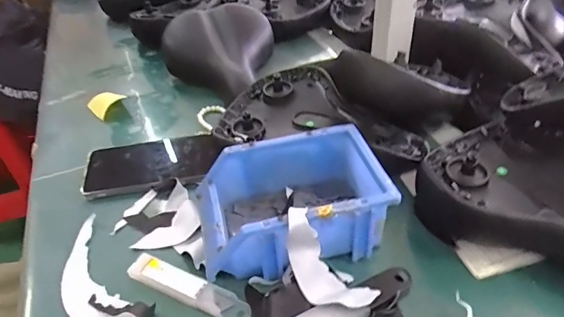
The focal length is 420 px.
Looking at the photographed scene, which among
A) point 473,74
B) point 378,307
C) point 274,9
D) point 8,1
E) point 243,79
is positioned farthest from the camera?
point 8,1

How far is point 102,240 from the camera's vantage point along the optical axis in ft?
1.462

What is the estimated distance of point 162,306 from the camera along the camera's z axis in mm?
374

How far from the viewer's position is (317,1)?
35.33 inches

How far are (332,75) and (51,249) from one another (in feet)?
1.272

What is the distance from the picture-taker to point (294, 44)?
82.9cm

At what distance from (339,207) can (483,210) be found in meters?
0.124

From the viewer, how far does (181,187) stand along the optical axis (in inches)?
19.38

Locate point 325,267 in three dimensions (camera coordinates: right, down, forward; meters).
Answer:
(0.039, 0.099, 0.381)

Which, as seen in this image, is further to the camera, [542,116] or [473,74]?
[473,74]

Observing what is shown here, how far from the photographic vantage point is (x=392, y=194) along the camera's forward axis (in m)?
0.368

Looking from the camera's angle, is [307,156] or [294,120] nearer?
[307,156]

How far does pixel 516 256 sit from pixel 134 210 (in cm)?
40.1

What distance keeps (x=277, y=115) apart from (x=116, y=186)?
21.9cm

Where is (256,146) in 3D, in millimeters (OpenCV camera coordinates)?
(-27, -12, 438)

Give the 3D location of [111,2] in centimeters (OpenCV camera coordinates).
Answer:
(-45.3, -41.6, 110.8)

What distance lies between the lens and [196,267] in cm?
41.2

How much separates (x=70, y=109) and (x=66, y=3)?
665mm

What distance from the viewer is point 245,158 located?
44.4cm

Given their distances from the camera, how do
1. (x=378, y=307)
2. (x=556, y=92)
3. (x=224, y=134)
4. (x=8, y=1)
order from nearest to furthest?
(x=378, y=307) < (x=556, y=92) < (x=224, y=134) < (x=8, y=1)

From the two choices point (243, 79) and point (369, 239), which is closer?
point (369, 239)

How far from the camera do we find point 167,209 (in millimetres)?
477

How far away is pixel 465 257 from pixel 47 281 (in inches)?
15.79
